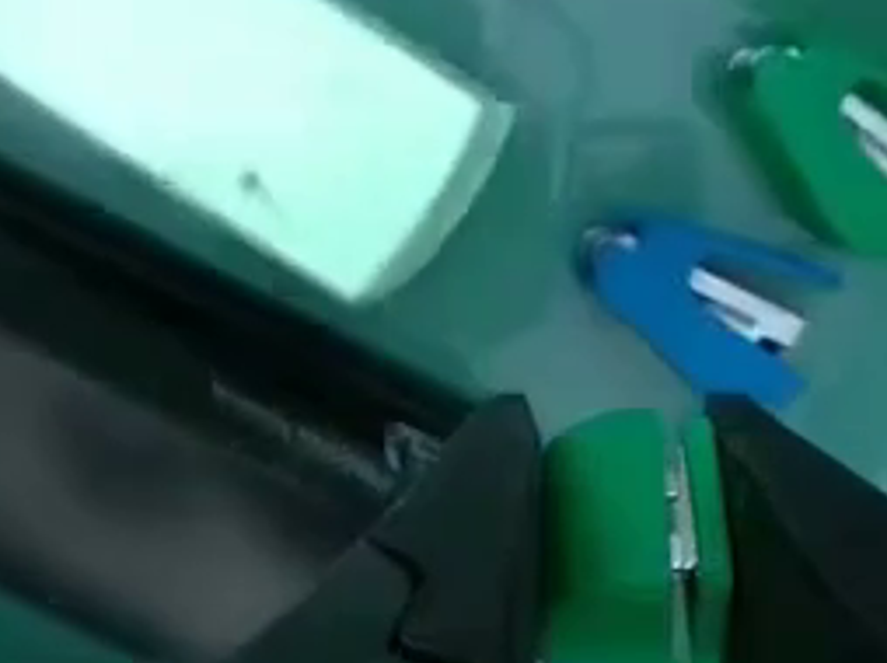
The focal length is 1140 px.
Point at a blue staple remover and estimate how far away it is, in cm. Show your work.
Position in the image: (661, 263)
Edge pixels: (584, 264), (794, 341)
Size in pixels = sqrt((794 - 584)^2 + (341 - 264)^2) = 224 px
Real size ≈ 3.5 cm
Depth = focal length * real size / size in pixels = 1140 * 3.5 / 224 = 17.8 cm
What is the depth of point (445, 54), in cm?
17.6
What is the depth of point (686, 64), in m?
0.179
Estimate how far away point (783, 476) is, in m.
0.085
